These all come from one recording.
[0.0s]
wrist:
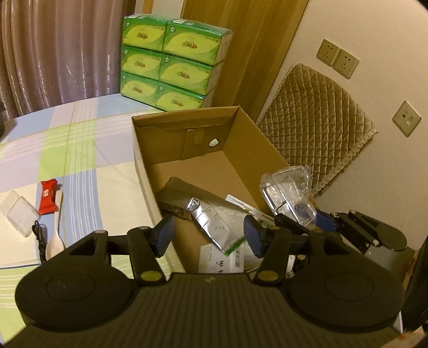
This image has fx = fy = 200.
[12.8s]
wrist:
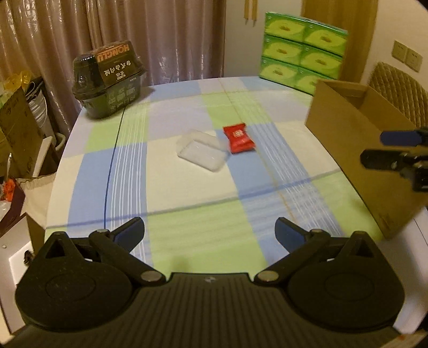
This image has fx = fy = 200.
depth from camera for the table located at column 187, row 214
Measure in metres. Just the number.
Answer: 0.291
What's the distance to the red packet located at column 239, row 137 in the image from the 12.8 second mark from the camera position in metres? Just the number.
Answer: 0.382
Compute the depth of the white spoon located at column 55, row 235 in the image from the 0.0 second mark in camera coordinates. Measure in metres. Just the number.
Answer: 0.257
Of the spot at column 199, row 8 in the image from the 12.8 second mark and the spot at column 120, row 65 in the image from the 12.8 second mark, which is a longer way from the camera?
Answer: spot at column 199, row 8 in the image from the 12.8 second mark
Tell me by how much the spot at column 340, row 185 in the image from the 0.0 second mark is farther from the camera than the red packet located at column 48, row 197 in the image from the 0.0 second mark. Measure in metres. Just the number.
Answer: 0.399
